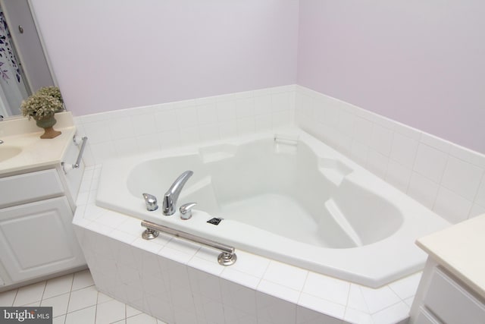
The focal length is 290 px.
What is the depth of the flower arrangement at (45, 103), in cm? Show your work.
Edge pixels: (21, 110), (61, 95)
Actual size ≈ 24.2 cm
Size in the image = √((61 - 21)² + (110 - 95)²) = 43 px
Distance = focal length · actual size / size in the image = 290 · 24.2 / 43 = 163.2 cm
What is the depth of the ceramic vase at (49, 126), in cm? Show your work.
Edge pixels: (44, 116), (52, 138)
Actual size ≈ 13.7 cm
Size in the image = √((52 - 44)² + (138 - 116)²) = 23 px
Distance = focal length · actual size / size in the image = 290 · 13.7 / 23 = 172.7 cm
